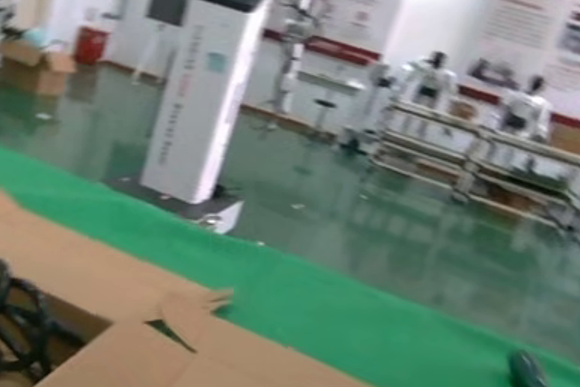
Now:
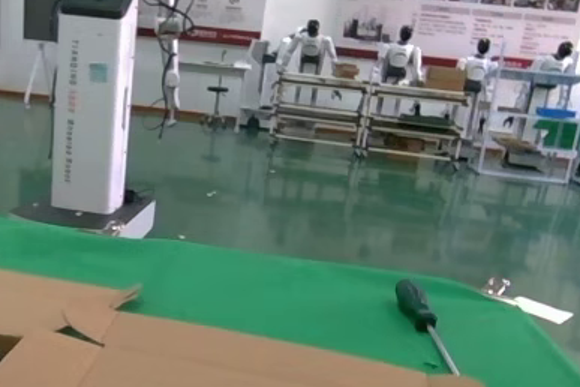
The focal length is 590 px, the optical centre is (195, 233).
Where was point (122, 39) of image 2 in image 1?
[246, 34]
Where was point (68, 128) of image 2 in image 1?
[173, 111]
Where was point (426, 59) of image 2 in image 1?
[553, 115]
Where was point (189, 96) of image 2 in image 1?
[295, 105]
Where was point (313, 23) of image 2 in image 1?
[439, 55]
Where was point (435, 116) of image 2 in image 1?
[549, 176]
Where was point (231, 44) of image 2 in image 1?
[348, 60]
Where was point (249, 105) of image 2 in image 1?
[353, 126]
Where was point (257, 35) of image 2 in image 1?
[376, 56]
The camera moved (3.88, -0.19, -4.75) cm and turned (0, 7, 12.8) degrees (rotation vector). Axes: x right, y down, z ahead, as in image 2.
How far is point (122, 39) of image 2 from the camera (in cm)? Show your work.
Same point in image 1: (246, 34)
Lens distortion: small
Without the rotation = (246, 34) rotated by (0, -7, -12.8) degrees = (129, 35)
Disparity in x = 129 - 122 = 7 px, too small to triangulate
Depth ≈ 241.7 cm
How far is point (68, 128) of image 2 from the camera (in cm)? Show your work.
Same point in image 1: (173, 111)
Lens distortion: small
Without the rotation = (173, 111) rotated by (0, -7, -12.8) degrees = (74, 125)
Disparity in x = 74 - 68 = 6 px, too small to triangulate
Depth ≈ 251.8 cm
